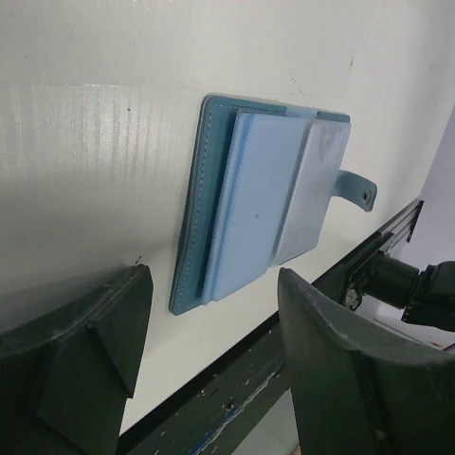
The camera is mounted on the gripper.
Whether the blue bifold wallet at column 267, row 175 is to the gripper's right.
Yep.
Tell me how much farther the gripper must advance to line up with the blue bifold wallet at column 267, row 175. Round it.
Looks like 6 cm.
